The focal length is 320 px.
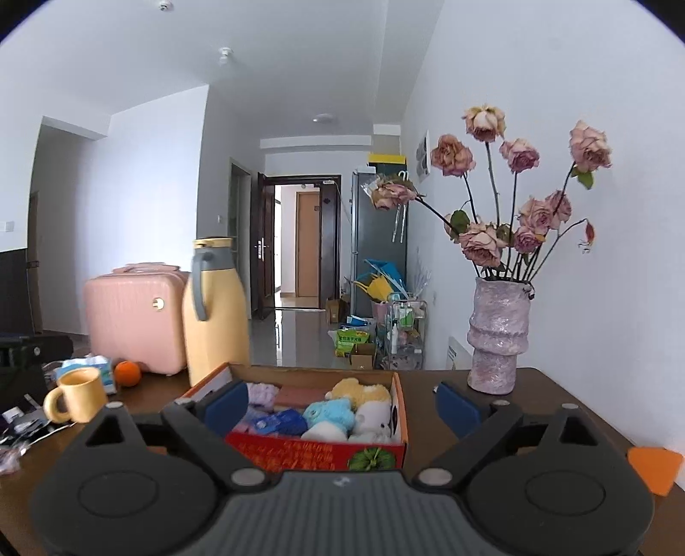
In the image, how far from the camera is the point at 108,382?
0.526 m

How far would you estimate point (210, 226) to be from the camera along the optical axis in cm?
300.7

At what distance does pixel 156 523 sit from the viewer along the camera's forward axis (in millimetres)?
40

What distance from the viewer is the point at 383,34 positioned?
1652 millimetres

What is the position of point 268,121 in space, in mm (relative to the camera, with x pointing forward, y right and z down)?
(3582, -983, -2428)

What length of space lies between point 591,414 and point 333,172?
4.812 metres

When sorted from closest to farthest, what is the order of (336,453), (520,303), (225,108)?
(336,453)
(520,303)
(225,108)

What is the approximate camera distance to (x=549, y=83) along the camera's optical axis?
0.546 metres

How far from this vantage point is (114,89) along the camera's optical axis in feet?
6.472

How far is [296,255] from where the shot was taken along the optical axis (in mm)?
5152

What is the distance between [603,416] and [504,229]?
1.431 feet

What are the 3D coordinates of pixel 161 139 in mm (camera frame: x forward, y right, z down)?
(2499, -1830, -1682)

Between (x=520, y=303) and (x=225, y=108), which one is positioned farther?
(x=225, y=108)

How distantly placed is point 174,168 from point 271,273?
96.76 inches

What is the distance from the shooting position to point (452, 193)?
1586mm

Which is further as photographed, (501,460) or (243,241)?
(243,241)

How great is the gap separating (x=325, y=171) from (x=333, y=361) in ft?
10.158
